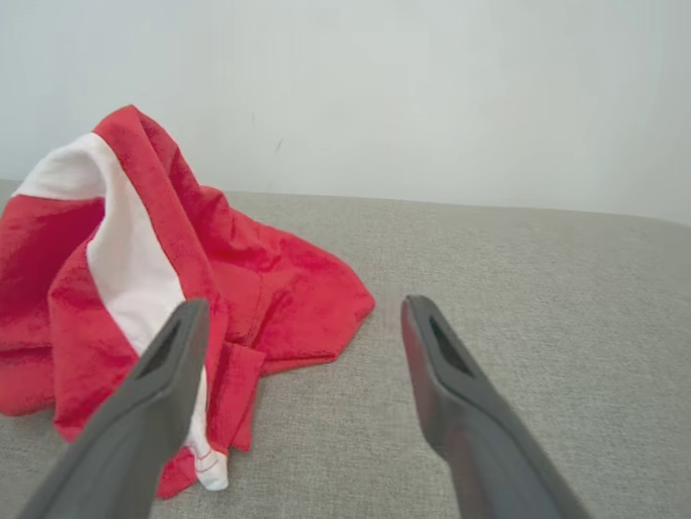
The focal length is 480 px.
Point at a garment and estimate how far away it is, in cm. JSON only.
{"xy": [120, 239], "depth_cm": 22.1}
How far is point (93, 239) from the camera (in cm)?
21.8
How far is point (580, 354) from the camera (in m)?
0.302
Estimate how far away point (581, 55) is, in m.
0.552
